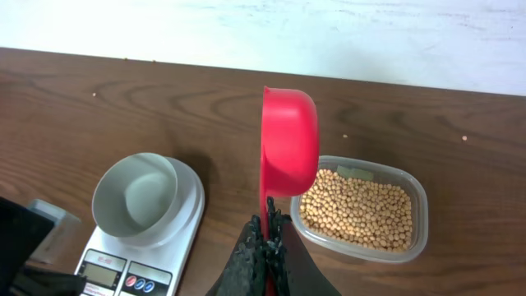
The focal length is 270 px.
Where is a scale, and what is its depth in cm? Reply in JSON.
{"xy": [130, 265], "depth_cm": 37.2}
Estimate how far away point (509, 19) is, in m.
0.370
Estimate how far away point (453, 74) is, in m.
0.464
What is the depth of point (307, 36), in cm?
46.5
